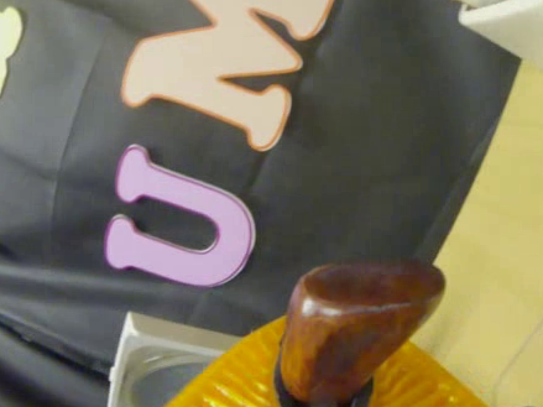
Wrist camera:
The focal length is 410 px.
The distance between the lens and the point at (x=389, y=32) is 57 centimetres.
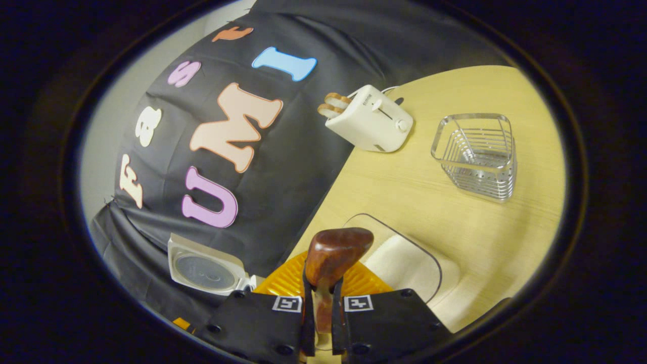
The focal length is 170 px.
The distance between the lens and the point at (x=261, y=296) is 6 centimetres.
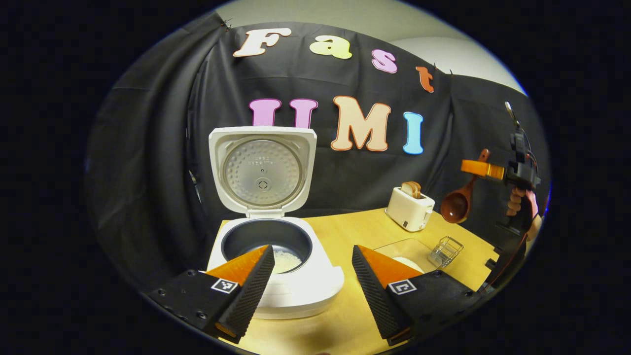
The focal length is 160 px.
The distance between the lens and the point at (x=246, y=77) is 52 centimetres.
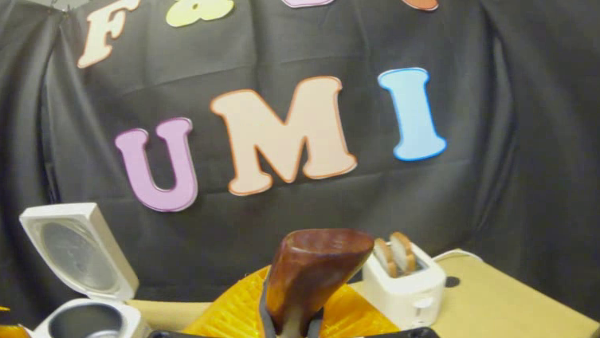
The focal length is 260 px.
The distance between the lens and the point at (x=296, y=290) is 7 centimetres.
